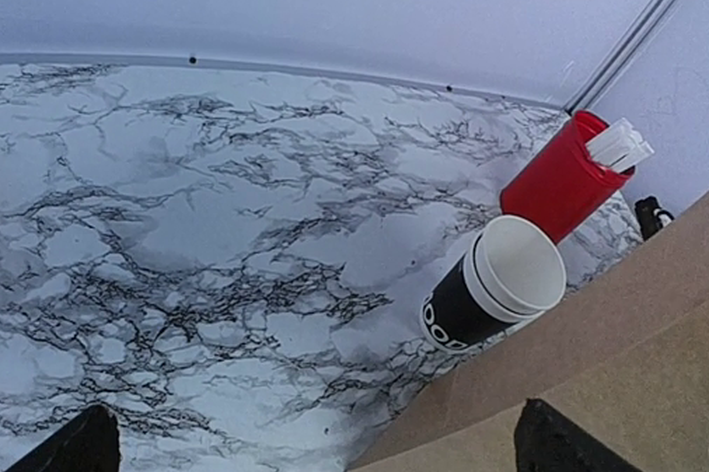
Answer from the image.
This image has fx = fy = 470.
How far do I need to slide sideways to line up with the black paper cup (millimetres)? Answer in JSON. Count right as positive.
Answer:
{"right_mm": 159}
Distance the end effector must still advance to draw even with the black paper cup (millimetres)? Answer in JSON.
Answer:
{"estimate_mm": 232}
